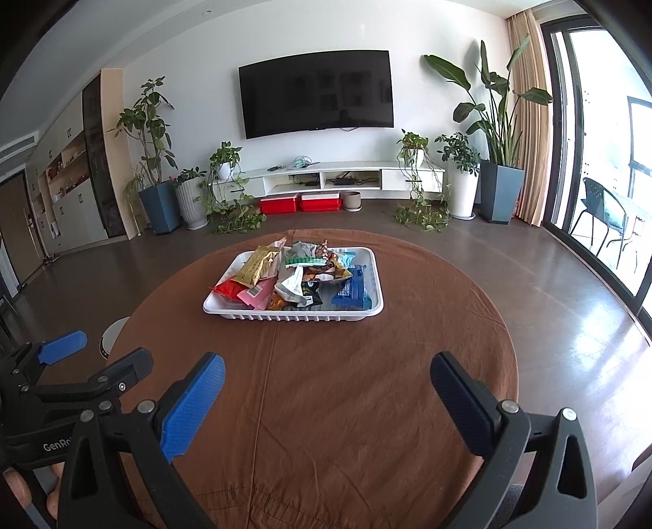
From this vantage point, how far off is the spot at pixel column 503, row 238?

Approximately 164.6cm.

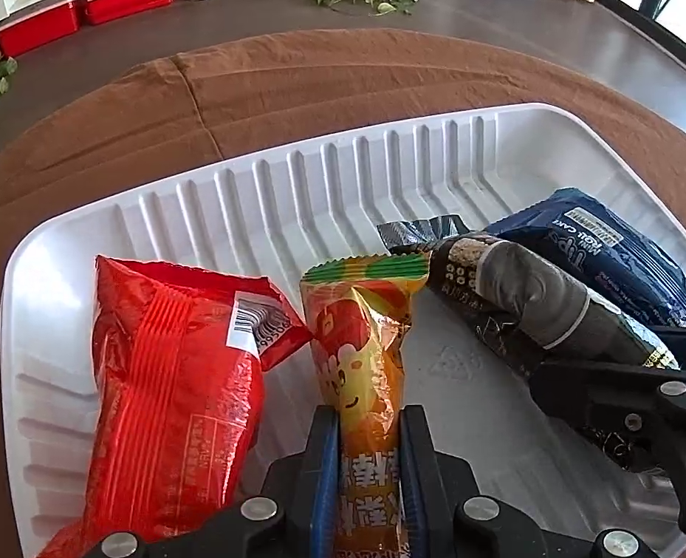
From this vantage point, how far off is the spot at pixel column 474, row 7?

Approximately 158.8cm.

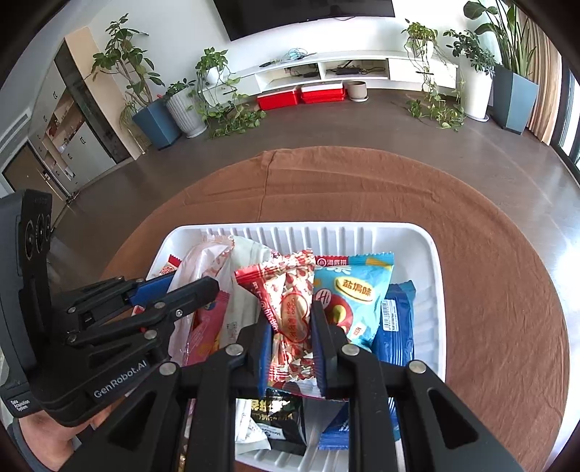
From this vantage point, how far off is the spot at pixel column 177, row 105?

Approximately 148.2cm.

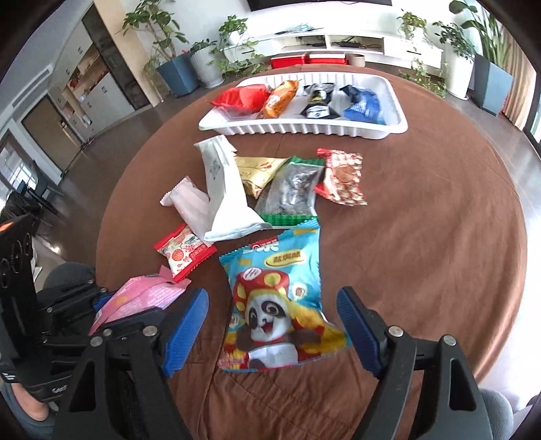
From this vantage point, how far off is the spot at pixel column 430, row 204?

Approximately 14.9cm.

